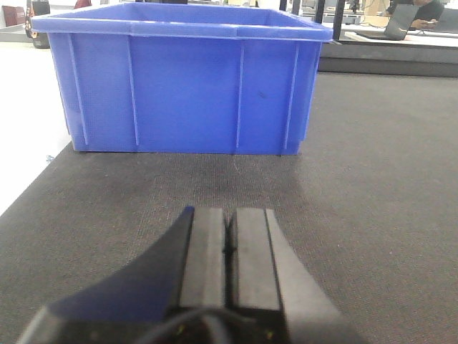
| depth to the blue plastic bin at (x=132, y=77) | 43 cm |
